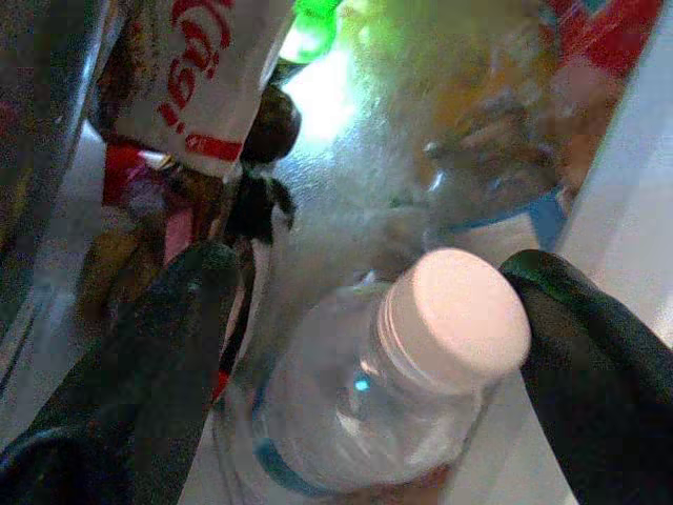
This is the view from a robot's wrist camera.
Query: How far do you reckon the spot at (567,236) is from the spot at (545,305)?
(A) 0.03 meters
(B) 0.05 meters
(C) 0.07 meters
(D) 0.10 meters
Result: (A) 0.03 meters
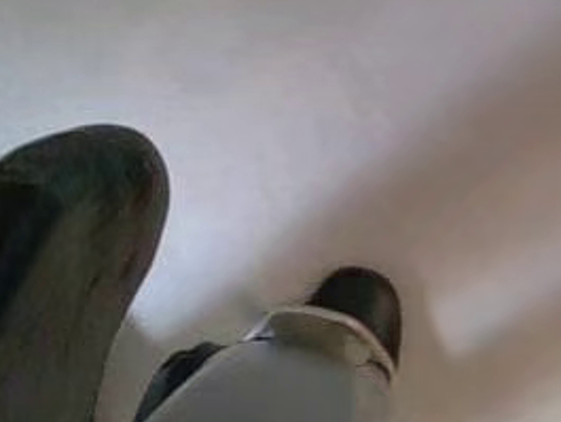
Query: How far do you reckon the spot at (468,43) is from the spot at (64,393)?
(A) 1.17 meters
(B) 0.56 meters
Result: (B) 0.56 meters
